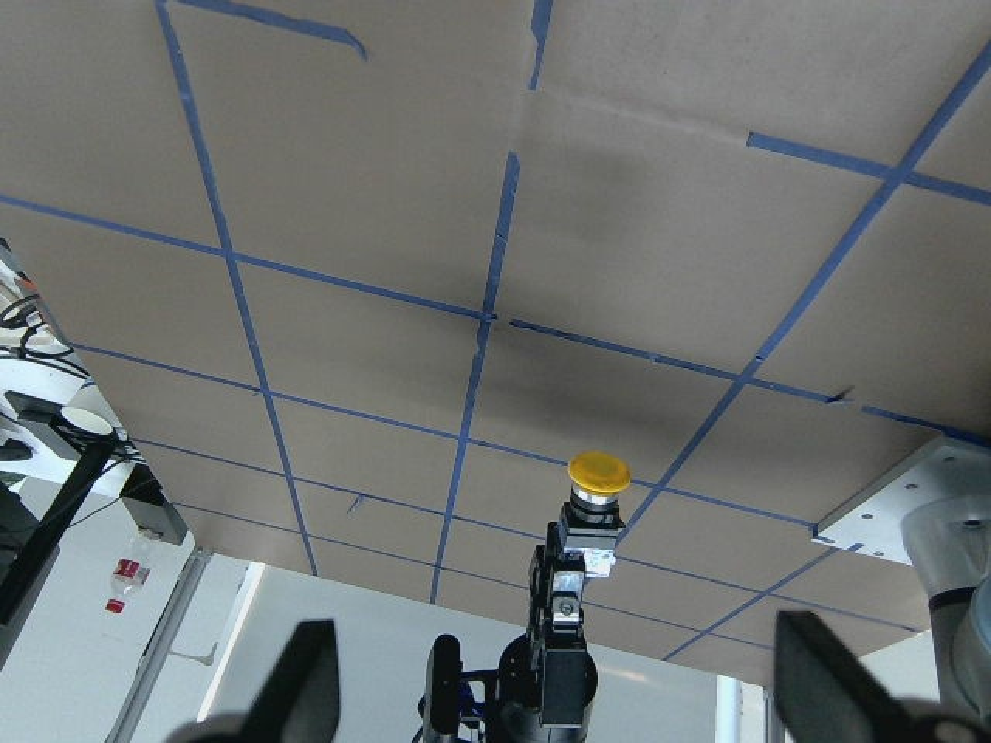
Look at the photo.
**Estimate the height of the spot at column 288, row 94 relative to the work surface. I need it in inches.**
It's 0.0 inches up.

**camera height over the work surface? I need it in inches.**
The camera is at 15.8 inches.

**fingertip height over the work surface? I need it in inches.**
I'd estimate 14.1 inches.

